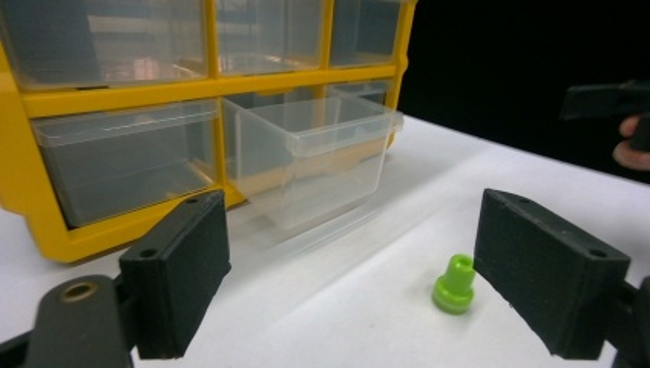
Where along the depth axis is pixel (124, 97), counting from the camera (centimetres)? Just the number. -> 21.7
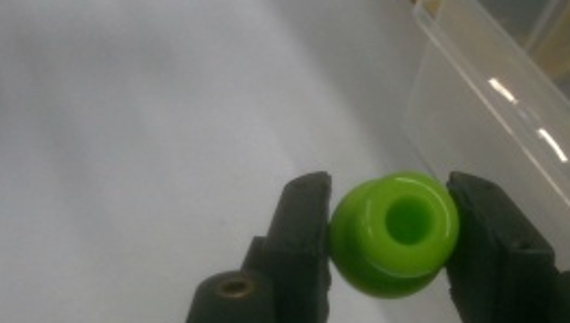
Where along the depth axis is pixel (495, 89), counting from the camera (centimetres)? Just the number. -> 13.4
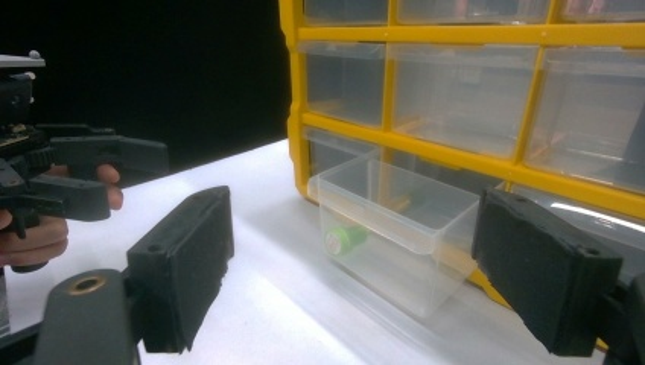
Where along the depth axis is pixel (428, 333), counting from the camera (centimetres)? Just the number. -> 25.7
